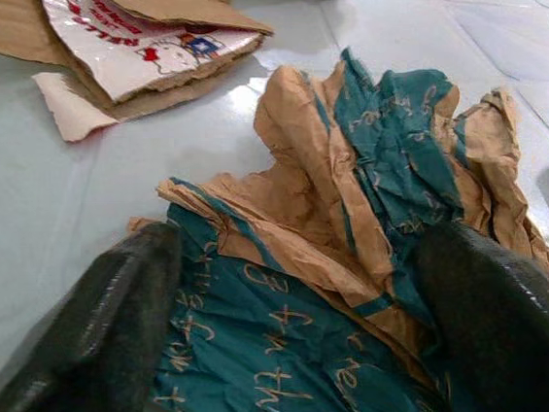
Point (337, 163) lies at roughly 105 mm from the camera.
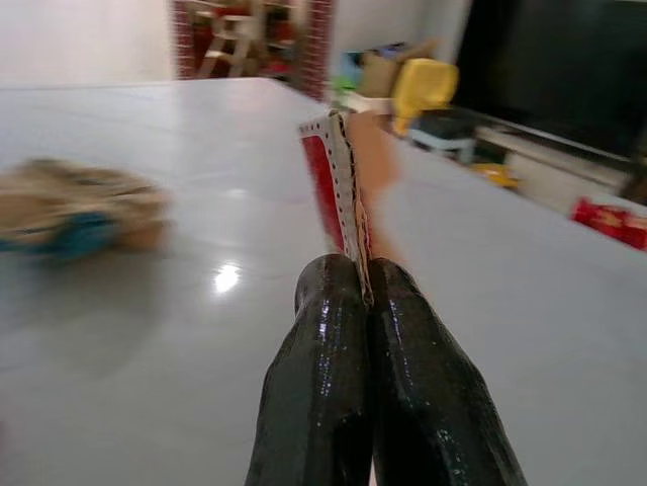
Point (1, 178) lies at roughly 283 mm from the camera.
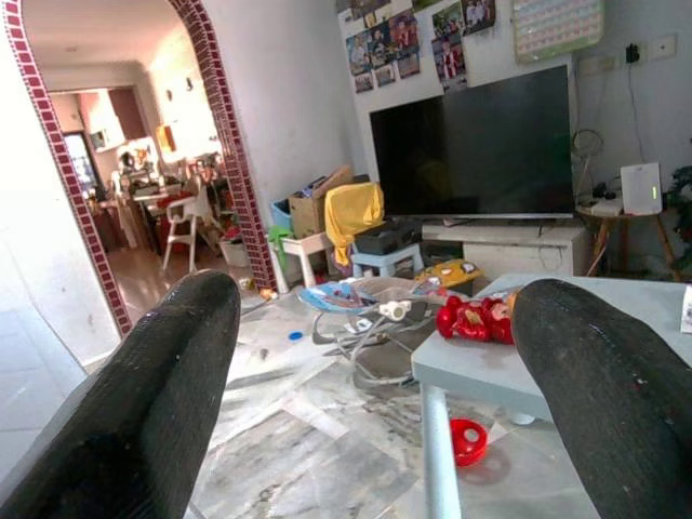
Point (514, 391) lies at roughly 719 mm from the camera.
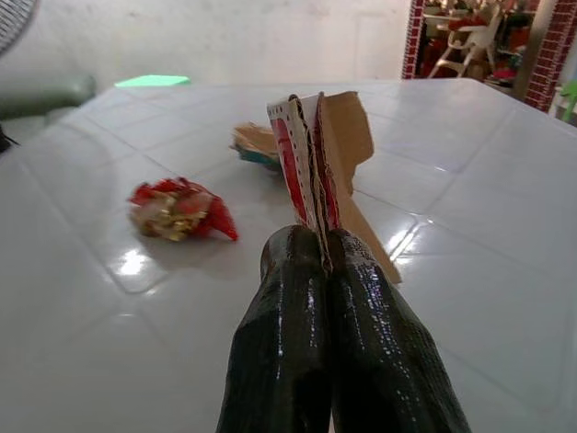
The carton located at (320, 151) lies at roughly 112 mm from the camera.
